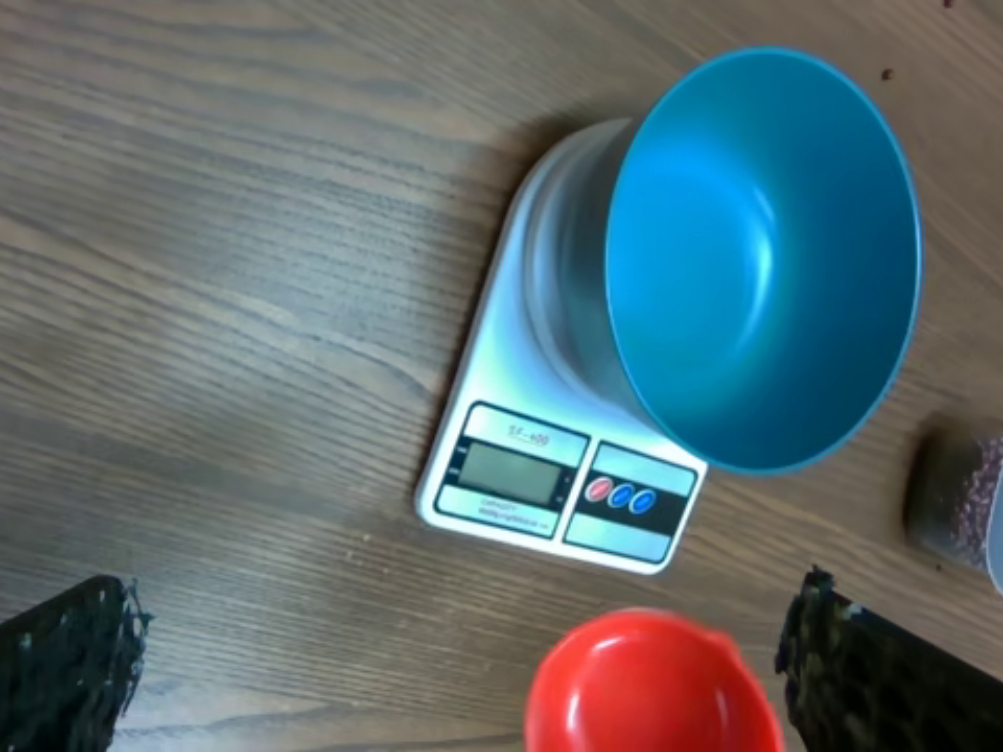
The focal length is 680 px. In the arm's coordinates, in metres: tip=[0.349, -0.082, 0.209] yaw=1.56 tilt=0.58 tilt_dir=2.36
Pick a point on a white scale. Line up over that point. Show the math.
White scale: at (527, 471)
Spot straight below the gripper: (256, 430)
Offset right in the picture ≈ 0.121 m
Offset up in the picture ≈ -0.023 m
Picture right, in the arm's axes = (cos(yaw), sin(yaw)) = (cos(1.56), sin(1.56)) = (0.011, 1.000)
Picture up, in the arm's axes = (-sin(yaw), cos(yaw)) = (-1.000, 0.011)
Move = offset right × picture right + offset up × picture up = 0.121 × (0.011, 1.000) + (-0.023) × (-1.000, 0.011) = (0.024, 0.121) m
Target = tip + move = (0.349, -0.082) + (0.024, 0.121) = (0.373, 0.039) m
Length of the move = √(0.024² + 0.121²) = 0.123 m
Lined up before the move (within 0.02 m)? 0.123 ≥ 0.02, so no
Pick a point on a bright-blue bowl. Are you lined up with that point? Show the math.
Bright-blue bowl: at (759, 249)
Spot straight below the gripper: (256, 430)
Offset right in the picture ≈ 0.235 m
Offset up in the picture ≈ 0.086 m
Picture right, in the arm's axes = (cos(yaw), sin(yaw)) = (cos(1.56), sin(1.56)) = (0.011, 1.000)
Picture up, in the arm's axes = (-sin(yaw), cos(yaw)) = (-1.000, 0.011)
Move = offset right × picture right + offset up × picture up = 0.235 × (0.011, 1.000) + 0.086 × (-1.000, 0.011) = (-0.083, 0.236) m
Target = tip + move = (0.349, -0.082) + (-0.083, 0.236) = (0.266, 0.154) m
Length of the move = √((-0.083)² + 0.236²) = 0.250 m
Lined up (within 0.02 m)? 0.250 ≥ 0.02, so no
